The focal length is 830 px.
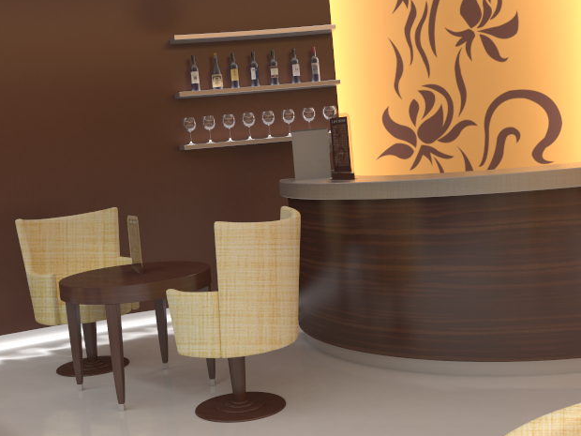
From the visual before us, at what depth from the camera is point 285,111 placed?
6749 millimetres

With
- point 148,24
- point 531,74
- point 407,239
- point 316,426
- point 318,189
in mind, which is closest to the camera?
point 316,426

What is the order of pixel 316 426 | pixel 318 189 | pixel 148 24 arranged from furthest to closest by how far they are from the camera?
pixel 148 24 → pixel 318 189 → pixel 316 426

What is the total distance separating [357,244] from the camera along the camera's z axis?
193 inches

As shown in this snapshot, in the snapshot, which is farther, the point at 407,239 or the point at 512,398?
the point at 407,239

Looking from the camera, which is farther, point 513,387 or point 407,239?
point 407,239

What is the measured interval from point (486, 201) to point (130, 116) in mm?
3222

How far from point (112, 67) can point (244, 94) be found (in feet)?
3.59

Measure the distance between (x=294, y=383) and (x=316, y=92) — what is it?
2953 mm

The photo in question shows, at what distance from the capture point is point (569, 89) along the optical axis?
24.6 ft

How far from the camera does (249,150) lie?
6.89 metres

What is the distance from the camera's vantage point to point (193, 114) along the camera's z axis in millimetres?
6760

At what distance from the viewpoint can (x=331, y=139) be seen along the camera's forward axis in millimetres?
5318

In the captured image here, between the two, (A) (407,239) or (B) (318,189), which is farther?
(B) (318,189)

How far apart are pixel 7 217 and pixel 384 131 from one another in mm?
3462

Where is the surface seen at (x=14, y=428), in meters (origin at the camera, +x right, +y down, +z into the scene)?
(-1.44, 1.10, 4.33)

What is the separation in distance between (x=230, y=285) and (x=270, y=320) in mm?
281

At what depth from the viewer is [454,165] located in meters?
7.67

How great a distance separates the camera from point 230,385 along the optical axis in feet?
15.8

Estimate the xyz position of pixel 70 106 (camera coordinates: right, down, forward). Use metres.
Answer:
(-1.72, -0.87, 6.40)

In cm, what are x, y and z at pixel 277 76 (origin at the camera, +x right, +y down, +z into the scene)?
(-10, -115, 674)

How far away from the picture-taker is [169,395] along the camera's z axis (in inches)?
186

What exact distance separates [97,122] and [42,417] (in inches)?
108
